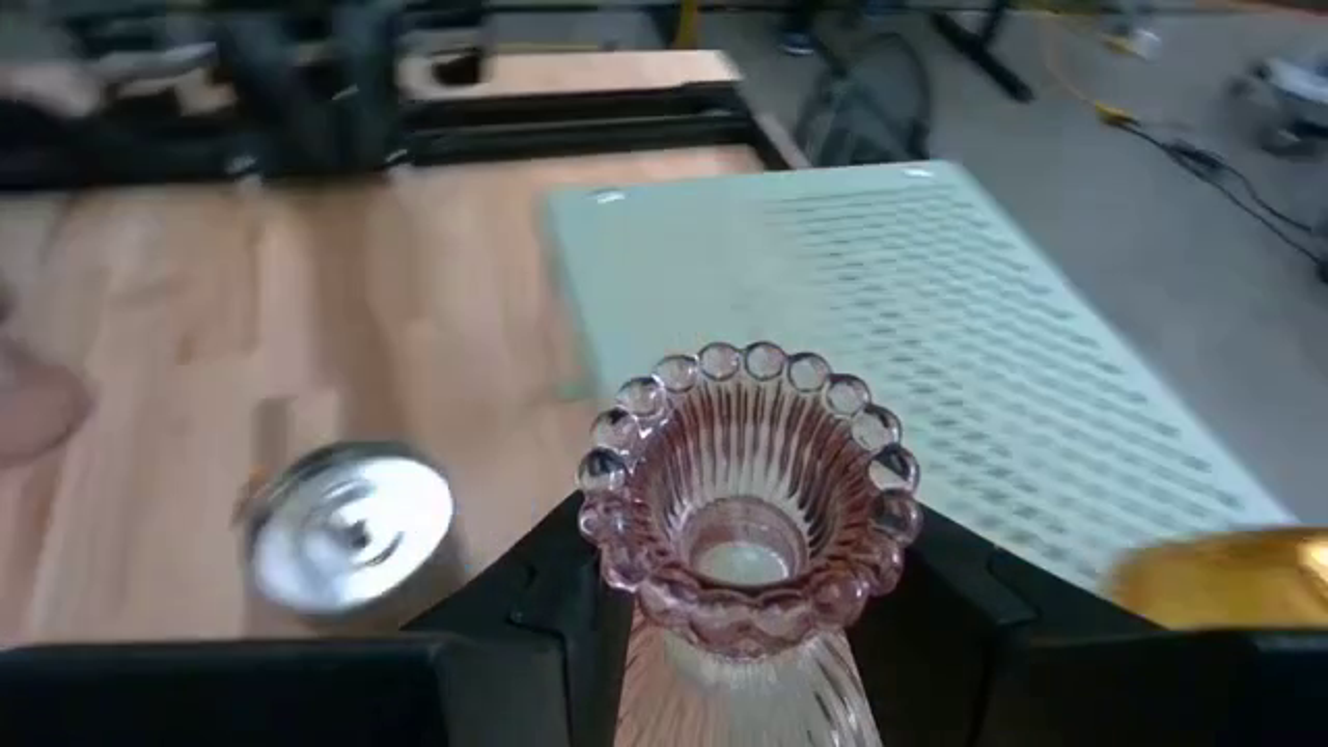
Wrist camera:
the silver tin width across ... 7.4 cm
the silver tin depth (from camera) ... 25.2 cm
